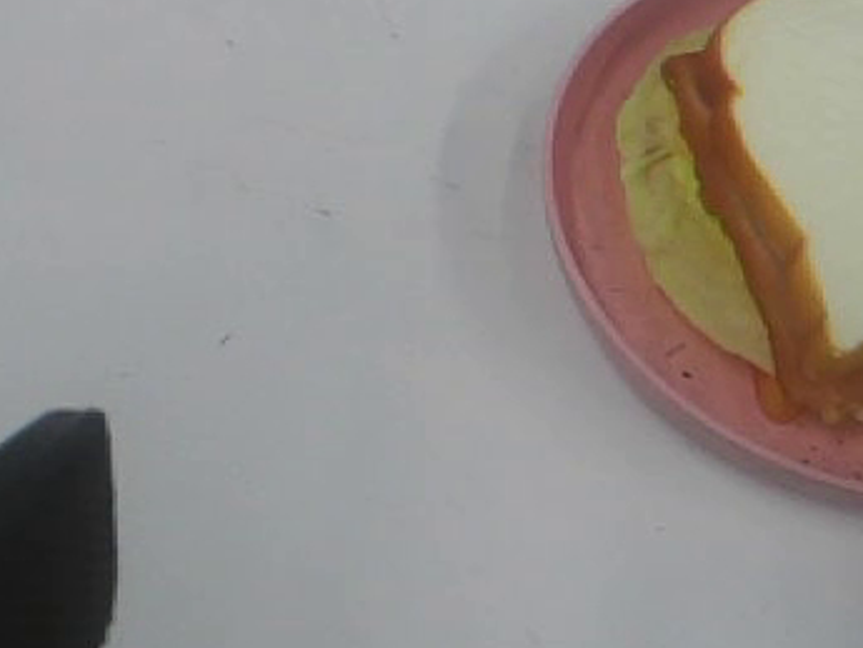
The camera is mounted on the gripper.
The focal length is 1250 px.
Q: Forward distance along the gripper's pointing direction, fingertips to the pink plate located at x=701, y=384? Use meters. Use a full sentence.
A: Along the gripper's pointing direction, the pink plate located at x=701, y=384 lies ahead of the fingertips by 0.227 m.
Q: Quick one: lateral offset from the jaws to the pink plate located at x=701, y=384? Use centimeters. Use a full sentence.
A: Taken left-right from the claw, the pink plate located at x=701, y=384 is located 6.4 cm to the right.
